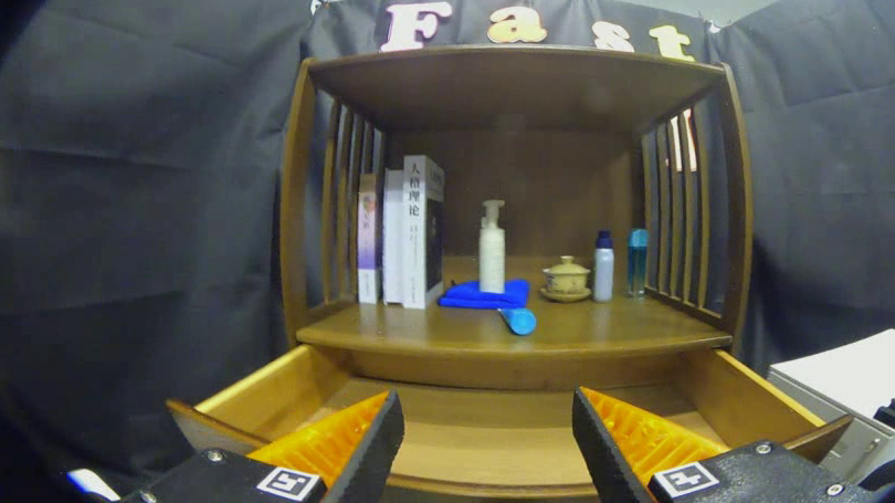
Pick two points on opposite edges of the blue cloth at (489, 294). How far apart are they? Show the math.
Real size ~ 13.8 cm
Opposite edges: (442, 296), (528, 293)
Apparent size = sqrt((528 - 442)**2 + (296 - 293)**2) = 86 px
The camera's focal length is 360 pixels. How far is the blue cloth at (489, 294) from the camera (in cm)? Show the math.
Depth = focal length * real size / apparent size = 360 * 13.8 / 86 = 57.8 cm
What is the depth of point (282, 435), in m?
0.299
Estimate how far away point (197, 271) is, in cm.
73.1
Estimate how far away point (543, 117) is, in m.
0.591
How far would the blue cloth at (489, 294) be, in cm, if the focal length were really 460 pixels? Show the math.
Depth = focal length * real size / apparent size = 460 * 13.8 / 86 = 73.8 cm
